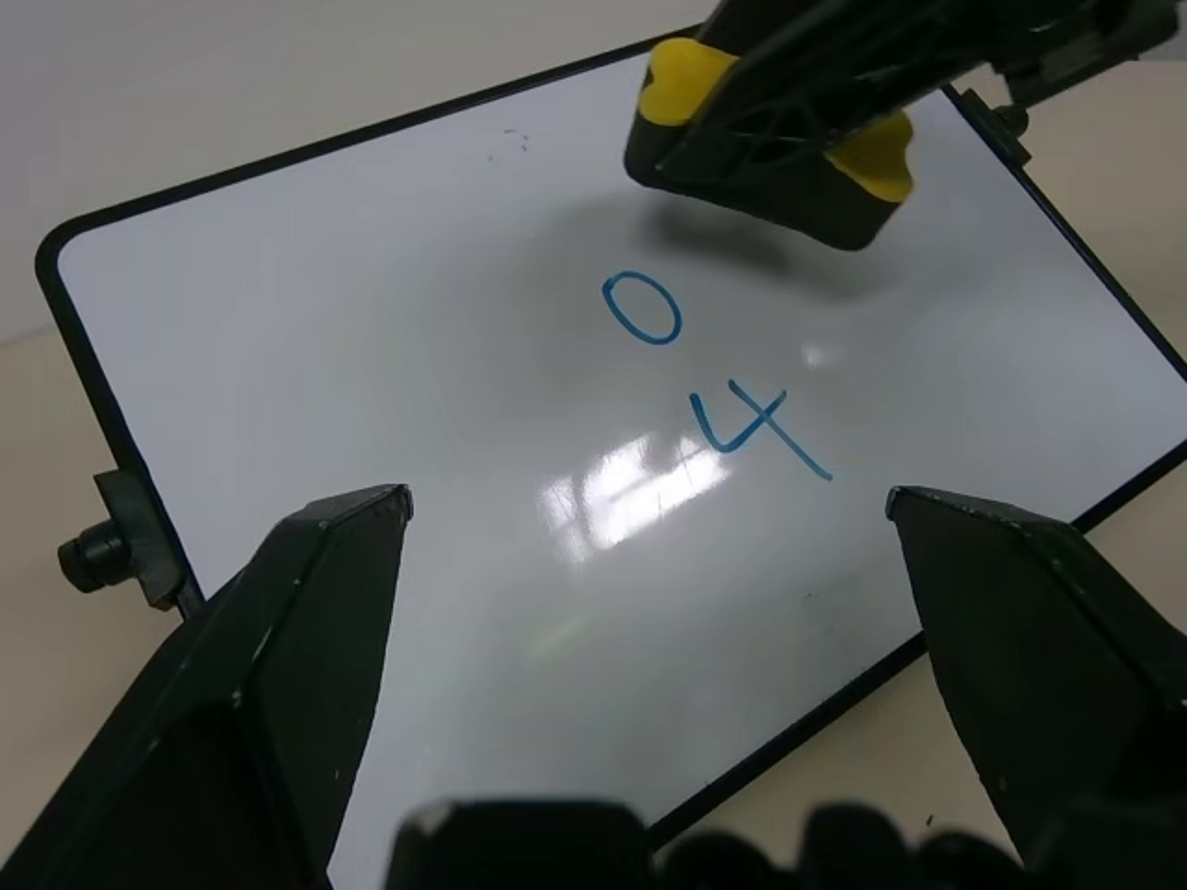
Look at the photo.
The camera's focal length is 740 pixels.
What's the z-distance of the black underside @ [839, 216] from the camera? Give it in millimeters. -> 174 mm
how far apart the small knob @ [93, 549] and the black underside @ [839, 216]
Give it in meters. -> 0.185 m
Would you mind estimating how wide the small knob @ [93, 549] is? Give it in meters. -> 0.014 m
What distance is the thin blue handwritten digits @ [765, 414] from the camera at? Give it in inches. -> 7.9 in
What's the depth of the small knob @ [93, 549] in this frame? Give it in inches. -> 6.2 in
